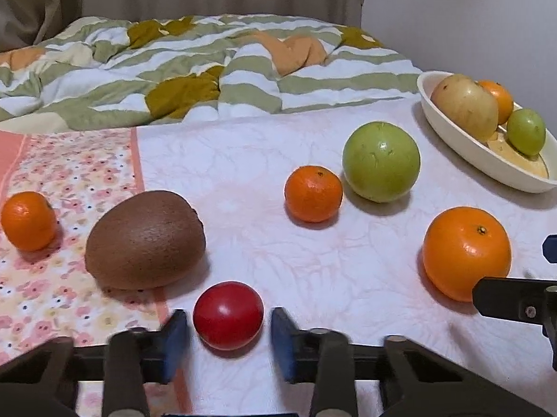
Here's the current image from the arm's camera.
If the robot collected items in top-down order as shown in the photo, which of the red fruit @ 228,314 or the kiwi would be collected later? Answer: the red fruit
Which way should a virtual pan shift the view, right or left, so that the kiwi drifts toward the edge? Answer: right
If the photo is revealed on screen with an upward wipe, which of the red fruit @ 228,314 or the kiwi shows up first? Answer: the red fruit
